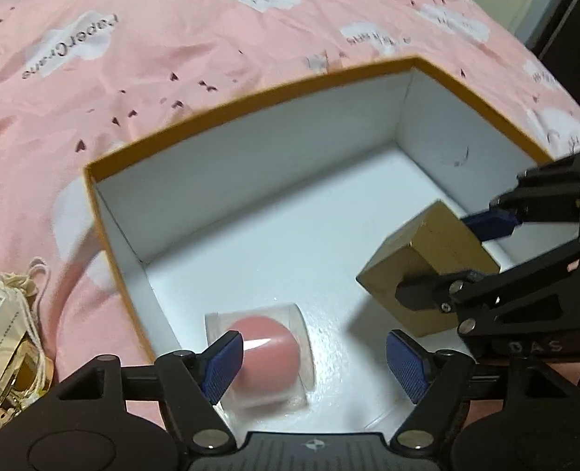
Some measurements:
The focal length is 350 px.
For this image, determine the depth of the spot at pixel [339, 298]. [millimeters]
Answer:
267
Say which is nearer to the lens: the spot at pixel [424, 419] or the spot at pixel [271, 264].
Answer:
spot at pixel [424, 419]
What distance is there between the spot at pixel [345, 89] and the spot at pixel [424, 419] in millimeters?
Answer:
260
does the spot at pixel [443, 83] sit further than 200 mm away from the lens
Answer:
Yep.
The spot at pixel [203, 421] or the spot at pixel [345, 89]: which one is farther away from the camera?
Answer:
spot at pixel [345, 89]
Distance from the spot at pixel [339, 298] to the spot at pixel [443, 83] in millimeters?
Answer:
212
From the camera, how far is the spot at pixel [510, 164] in millimeters?
Answer:
245
